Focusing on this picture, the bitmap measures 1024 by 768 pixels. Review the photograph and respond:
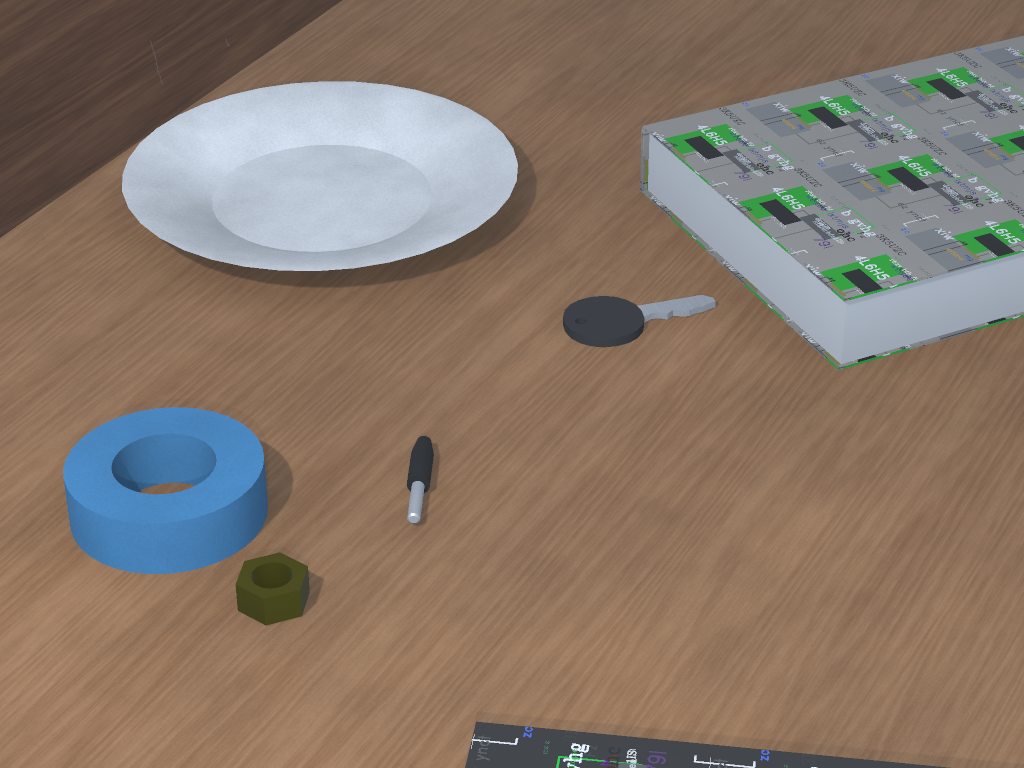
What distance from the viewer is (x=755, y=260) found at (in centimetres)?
83.8

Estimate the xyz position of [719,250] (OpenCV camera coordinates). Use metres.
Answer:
(0.076, -0.049, 0.862)

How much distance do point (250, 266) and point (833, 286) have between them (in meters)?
0.203

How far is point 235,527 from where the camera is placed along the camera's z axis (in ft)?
2.339

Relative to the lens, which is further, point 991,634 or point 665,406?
point 665,406

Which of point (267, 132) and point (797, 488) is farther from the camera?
point (267, 132)

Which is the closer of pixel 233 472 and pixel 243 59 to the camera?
pixel 233 472

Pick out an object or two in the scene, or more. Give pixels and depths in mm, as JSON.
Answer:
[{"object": "plate", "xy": [319, 176], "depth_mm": 907}, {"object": "nut", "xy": [272, 588], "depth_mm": 687}]

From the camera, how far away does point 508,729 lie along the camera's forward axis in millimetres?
632

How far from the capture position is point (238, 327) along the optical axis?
825mm

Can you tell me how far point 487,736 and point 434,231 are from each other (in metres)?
0.271

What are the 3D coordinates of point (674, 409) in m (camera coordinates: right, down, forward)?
(0.054, 0.008, 0.781)

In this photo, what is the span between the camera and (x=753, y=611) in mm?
693

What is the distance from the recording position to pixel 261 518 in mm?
726

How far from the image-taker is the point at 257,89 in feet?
3.096

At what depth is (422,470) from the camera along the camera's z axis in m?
0.741

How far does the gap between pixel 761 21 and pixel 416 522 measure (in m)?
0.390

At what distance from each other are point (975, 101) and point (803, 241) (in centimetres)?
13.0
